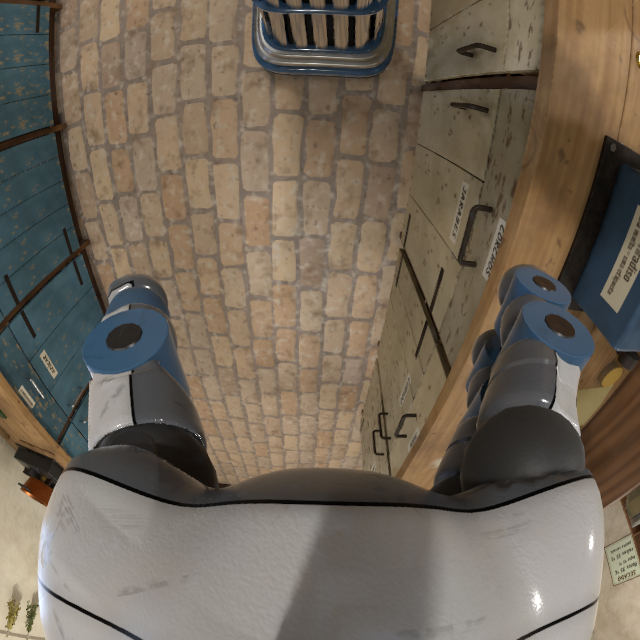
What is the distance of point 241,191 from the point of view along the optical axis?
1244 millimetres

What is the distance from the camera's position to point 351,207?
127.7cm

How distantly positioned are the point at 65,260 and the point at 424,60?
1772 mm

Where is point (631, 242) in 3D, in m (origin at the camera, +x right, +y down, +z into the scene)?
(0.454, -0.113, 0.305)

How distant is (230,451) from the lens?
2587 millimetres

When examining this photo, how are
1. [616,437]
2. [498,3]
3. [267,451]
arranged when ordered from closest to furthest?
[498,3] < [616,437] < [267,451]

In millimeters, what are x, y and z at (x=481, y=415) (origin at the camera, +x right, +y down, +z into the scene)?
(34, 20, 60)

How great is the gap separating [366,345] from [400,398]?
0.658m

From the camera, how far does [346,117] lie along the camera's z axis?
1.045 m

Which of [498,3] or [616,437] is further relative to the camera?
[616,437]

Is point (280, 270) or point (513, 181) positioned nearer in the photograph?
point (513, 181)

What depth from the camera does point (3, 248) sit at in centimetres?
78.4

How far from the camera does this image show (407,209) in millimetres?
1143

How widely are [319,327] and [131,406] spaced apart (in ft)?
5.326

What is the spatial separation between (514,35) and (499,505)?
67.9cm

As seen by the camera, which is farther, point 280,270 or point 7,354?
point 280,270

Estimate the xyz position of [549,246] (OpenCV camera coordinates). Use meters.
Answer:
(0.368, -0.118, 0.418)

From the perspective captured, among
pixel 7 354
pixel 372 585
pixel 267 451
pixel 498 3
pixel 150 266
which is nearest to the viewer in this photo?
pixel 372 585

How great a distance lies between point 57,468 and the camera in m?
1.170

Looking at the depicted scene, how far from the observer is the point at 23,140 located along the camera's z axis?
0.758 m

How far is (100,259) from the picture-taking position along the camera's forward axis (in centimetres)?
144.3

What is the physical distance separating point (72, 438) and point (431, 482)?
5.431 ft

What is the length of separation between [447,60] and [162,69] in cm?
104.3
